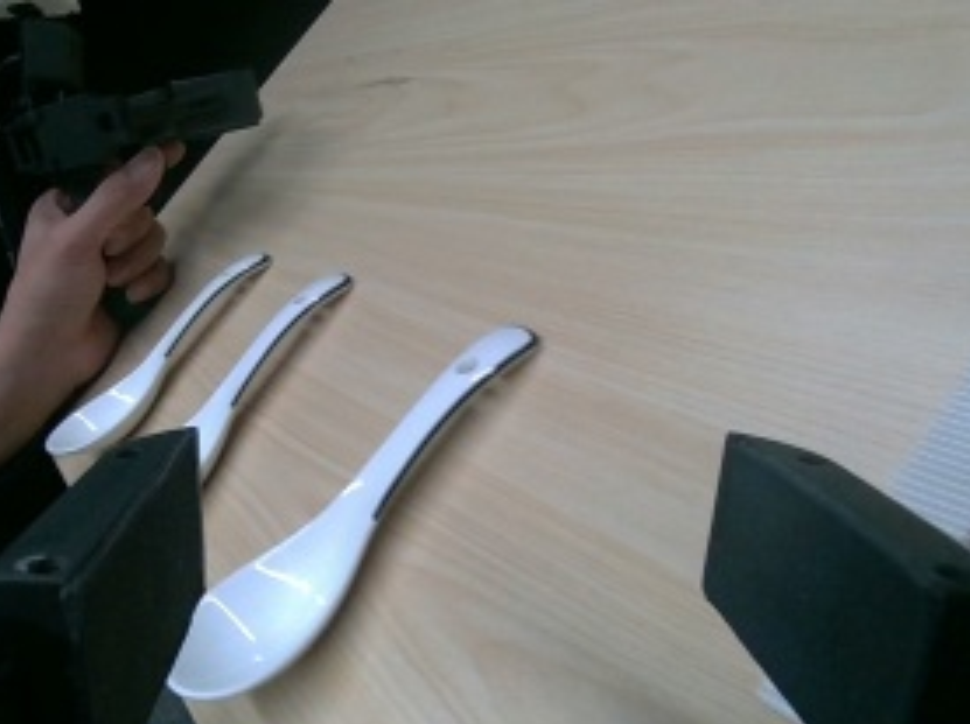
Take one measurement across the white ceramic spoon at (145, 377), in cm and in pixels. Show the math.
True span ≈ 12.7 cm
Endpoints: (66, 453), (268, 261)
Apparent span = √((268 − 66)² + (453 − 261)²) = 279 px
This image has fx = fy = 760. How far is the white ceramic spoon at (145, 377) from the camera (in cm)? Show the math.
Distance from the camera = focal length × true span / apparent span = 760 × 12.7 / 279 = 34.6 cm
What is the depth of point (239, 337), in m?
0.338
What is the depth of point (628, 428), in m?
0.179
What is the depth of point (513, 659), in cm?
16.5
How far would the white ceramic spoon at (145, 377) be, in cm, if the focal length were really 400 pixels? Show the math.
Distance from the camera = focal length × true span / apparent span = 400 × 12.7 / 279 = 18.2 cm
